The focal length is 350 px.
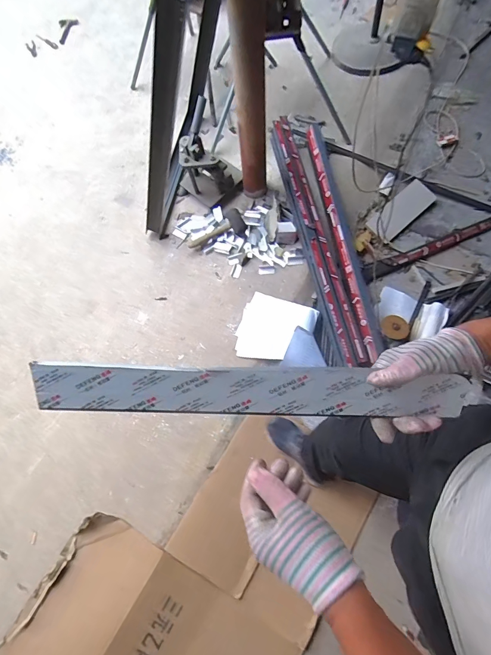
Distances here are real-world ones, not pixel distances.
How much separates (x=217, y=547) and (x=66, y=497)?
0.56 metres

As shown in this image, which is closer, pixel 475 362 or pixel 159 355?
pixel 475 362

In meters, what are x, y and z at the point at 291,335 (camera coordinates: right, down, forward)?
(0.178, 0.031, 1.352)

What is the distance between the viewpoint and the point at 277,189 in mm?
1681

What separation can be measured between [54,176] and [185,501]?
173.8 cm

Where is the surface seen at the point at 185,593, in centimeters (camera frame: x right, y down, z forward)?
(-19.4, 86.0, 113.4)

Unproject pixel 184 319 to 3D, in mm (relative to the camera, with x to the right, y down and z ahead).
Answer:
(-258, -34, 1482)

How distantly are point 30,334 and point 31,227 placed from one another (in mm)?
569

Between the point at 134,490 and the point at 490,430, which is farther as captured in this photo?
the point at 134,490

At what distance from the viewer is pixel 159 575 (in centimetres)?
112.6

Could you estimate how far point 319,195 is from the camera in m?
1.59

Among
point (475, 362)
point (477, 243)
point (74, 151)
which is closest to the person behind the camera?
point (475, 362)

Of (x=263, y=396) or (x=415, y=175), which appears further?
(x=415, y=175)

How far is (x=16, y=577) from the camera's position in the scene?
3.771 ft

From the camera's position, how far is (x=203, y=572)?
1148mm

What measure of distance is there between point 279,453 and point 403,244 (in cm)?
108.4

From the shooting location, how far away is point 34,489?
4.156ft

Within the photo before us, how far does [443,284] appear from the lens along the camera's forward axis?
1515 mm

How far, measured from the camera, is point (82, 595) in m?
1.11

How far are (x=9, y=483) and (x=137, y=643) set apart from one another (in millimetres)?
700

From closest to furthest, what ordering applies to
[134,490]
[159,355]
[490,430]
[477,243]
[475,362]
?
[475,362], [490,430], [134,490], [159,355], [477,243]

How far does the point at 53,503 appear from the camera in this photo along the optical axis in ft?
4.05

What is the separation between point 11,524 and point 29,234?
1.27 m
